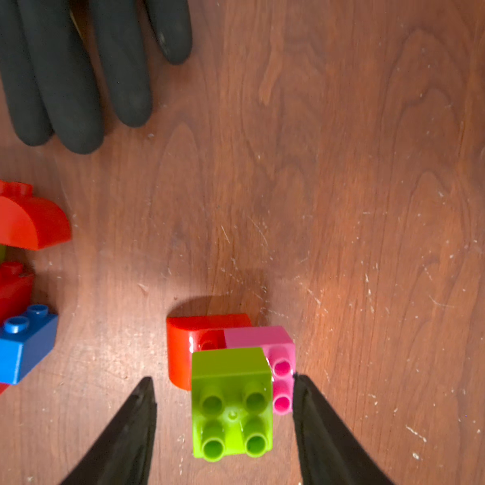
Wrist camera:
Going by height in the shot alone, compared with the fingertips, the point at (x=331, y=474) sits lower.
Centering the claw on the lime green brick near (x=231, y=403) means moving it 0.1cm to the right and 0.4cm down.
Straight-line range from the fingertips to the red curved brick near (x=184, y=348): 5.1cm.
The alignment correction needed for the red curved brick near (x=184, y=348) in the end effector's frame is 2.3cm to the left and 2.3cm down.
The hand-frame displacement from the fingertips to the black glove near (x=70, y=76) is 7.1cm to the left, 9.4cm up and 7.6cm forward.
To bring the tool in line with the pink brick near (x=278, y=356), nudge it right.
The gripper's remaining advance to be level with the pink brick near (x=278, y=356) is 2.5cm.
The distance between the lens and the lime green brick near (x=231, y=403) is 9.6cm.
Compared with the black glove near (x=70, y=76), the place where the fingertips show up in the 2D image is lower.
